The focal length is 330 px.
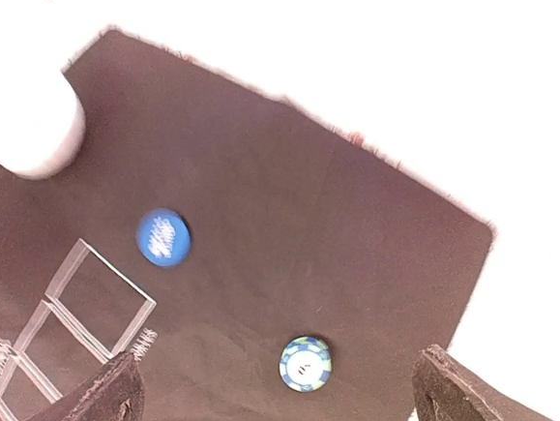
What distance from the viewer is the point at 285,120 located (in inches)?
13.94

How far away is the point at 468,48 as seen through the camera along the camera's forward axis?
0.22 meters

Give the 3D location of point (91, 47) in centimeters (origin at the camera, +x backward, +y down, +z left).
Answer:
(-40.6, -24.9, 29.0)

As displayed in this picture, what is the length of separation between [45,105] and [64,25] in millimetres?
262

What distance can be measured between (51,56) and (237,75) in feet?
1.10

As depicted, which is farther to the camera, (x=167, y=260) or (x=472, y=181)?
(x=472, y=181)

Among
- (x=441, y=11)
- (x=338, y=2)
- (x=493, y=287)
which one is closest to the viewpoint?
(x=441, y=11)

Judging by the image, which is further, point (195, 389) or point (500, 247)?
point (500, 247)

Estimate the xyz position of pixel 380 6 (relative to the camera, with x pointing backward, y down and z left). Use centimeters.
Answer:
(-23.4, -17.3, -8.6)

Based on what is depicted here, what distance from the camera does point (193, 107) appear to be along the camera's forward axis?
360 mm

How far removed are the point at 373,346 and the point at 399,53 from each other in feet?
0.88

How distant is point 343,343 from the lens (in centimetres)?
27.5

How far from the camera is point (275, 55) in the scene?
1.189ft

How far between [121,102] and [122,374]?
1.214 ft

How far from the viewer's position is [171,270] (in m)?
0.30

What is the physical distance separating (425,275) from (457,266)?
0.04m

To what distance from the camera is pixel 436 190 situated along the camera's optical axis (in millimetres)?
327

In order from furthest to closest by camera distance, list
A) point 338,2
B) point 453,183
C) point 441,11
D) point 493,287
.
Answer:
point 453,183 > point 493,287 > point 338,2 > point 441,11

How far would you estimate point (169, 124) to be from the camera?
353 millimetres

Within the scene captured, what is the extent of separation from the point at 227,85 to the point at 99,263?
24.8 centimetres

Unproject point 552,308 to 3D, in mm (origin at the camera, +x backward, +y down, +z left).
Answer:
(-279, 115, -315)

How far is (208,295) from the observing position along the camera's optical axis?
0.949ft
